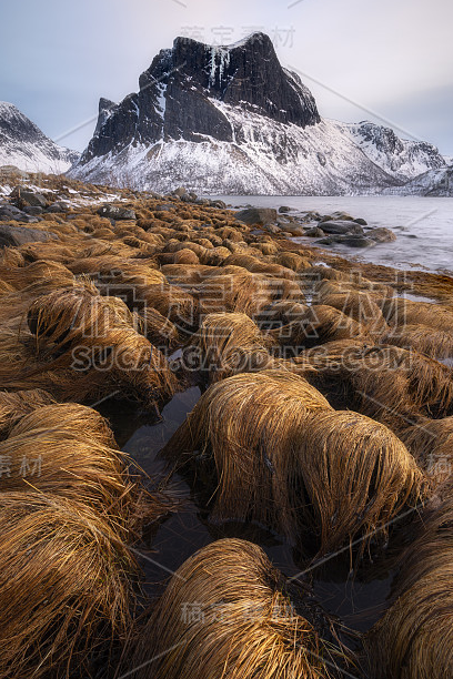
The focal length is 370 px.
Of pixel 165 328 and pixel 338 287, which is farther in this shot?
pixel 338 287

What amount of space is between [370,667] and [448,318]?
589 cm

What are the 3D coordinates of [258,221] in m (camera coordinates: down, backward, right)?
(-8.16, -25.03, 2.18)

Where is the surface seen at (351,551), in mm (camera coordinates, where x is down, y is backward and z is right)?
(1198, -2155, 711)

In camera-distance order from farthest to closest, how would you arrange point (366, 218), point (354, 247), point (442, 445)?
1. point (366, 218)
2. point (354, 247)
3. point (442, 445)

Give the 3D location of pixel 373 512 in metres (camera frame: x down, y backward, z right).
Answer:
(1.03, -2.27, 0.89)

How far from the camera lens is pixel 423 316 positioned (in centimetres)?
638

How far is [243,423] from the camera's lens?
2.60 m

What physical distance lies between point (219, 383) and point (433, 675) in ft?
6.40

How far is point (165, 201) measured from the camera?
38.8 meters

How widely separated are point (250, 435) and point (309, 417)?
1.50ft

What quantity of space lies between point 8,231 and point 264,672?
11.7 meters

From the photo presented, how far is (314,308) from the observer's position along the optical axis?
5.68 metres

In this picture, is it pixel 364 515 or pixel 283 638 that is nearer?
pixel 283 638

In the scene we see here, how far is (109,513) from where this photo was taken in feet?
6.81

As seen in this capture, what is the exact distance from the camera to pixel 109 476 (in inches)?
86.4

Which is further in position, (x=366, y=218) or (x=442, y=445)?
(x=366, y=218)

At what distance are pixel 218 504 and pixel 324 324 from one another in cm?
347

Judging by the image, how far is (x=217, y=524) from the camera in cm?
240

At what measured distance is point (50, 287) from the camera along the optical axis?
495 cm

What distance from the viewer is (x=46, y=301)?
3.64 m

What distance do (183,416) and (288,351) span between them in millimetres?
1951

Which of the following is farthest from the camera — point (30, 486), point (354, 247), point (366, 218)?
point (366, 218)
